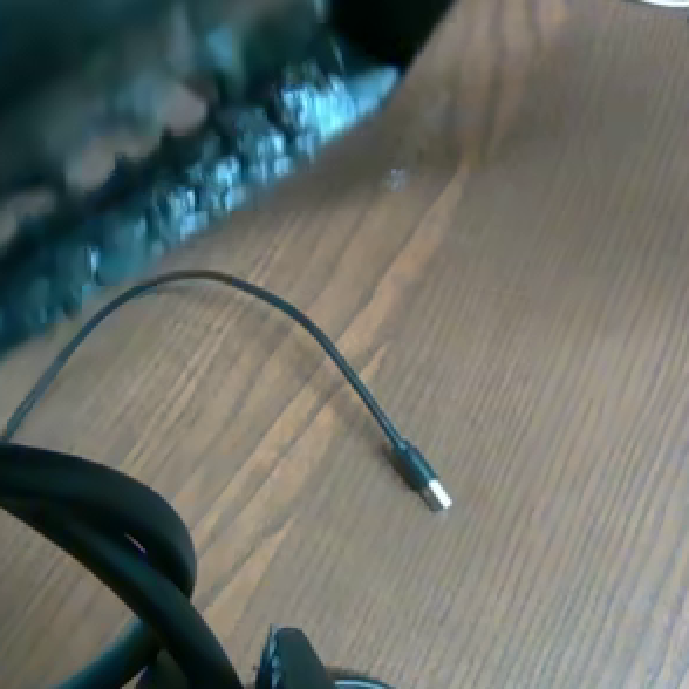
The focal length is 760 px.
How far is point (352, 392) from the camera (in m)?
0.378
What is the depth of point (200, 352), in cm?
40.5
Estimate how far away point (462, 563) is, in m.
0.326
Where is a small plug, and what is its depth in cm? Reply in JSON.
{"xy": [415, 469], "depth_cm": 34.9}
